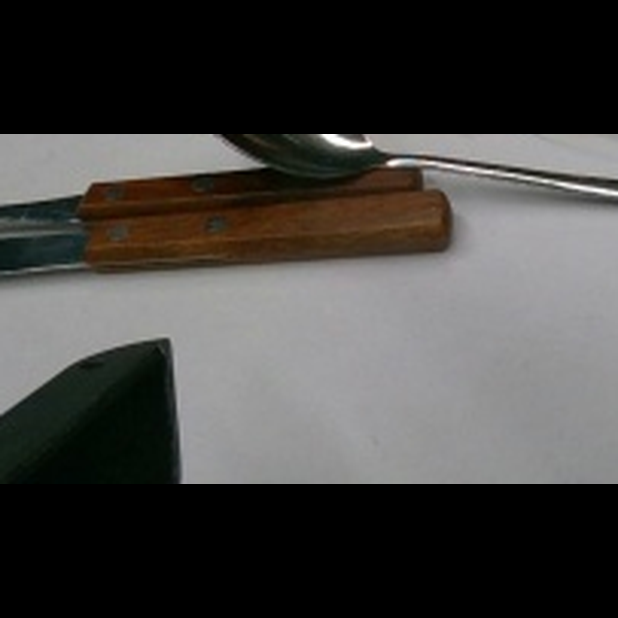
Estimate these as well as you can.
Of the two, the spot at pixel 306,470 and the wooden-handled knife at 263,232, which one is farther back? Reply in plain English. In this photo, of the spot at pixel 306,470 and the wooden-handled knife at 263,232, the more distant one is the wooden-handled knife at 263,232.
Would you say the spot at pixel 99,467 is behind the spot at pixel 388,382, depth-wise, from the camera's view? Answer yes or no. No.
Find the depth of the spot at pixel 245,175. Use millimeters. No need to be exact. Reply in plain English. The distance between the lens and the spot at pixel 245,175 is 192 mm.
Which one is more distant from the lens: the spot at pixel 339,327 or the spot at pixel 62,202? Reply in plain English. Comparing how far the spot at pixel 339,327 and the spot at pixel 62,202 are from the camera, the farther is the spot at pixel 62,202.
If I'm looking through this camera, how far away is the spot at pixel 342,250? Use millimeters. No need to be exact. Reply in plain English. The image puts the spot at pixel 342,250 at a depth of 175 mm.
